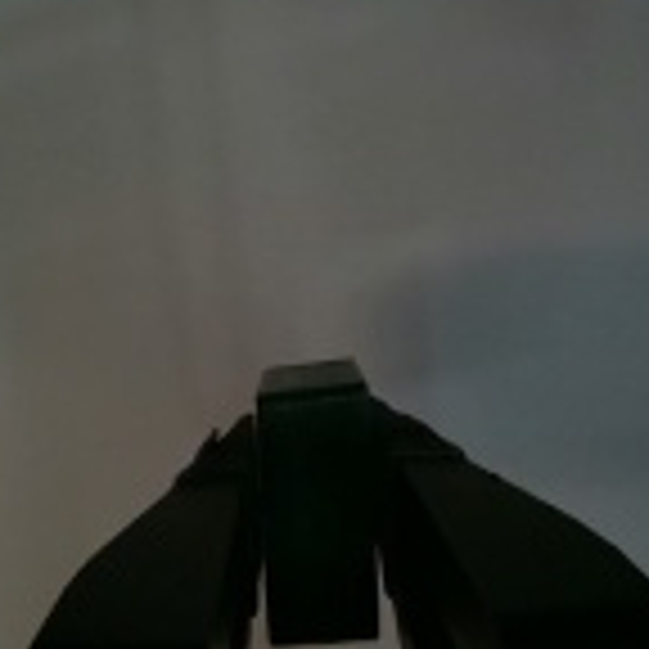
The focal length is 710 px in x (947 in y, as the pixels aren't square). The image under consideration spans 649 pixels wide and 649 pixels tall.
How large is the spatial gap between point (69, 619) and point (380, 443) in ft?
0.190

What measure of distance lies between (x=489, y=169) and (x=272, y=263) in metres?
0.062

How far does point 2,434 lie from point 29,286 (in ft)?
0.116

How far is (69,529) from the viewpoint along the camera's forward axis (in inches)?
8.22

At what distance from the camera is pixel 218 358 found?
0.203 metres

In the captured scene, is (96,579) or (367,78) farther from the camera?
(367,78)

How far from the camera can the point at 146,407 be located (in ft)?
0.672

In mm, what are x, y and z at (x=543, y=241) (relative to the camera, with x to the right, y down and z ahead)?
(59, -17, 196)

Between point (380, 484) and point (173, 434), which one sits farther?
point (173, 434)

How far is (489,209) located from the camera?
196 millimetres

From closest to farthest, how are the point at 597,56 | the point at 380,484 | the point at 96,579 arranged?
the point at 96,579 → the point at 380,484 → the point at 597,56

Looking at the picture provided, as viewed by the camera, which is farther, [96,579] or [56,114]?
[56,114]

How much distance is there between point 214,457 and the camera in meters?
0.119

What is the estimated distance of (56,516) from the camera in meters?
0.208

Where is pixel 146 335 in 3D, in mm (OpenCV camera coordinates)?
(-52, 3, 203)

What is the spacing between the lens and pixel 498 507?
9.8 cm

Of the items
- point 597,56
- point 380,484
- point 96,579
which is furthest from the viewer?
point 597,56

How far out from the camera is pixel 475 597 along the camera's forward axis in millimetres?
84

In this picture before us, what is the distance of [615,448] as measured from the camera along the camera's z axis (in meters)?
0.199

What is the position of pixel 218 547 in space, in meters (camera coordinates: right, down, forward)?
(-0.014, 0.022, 0.092)
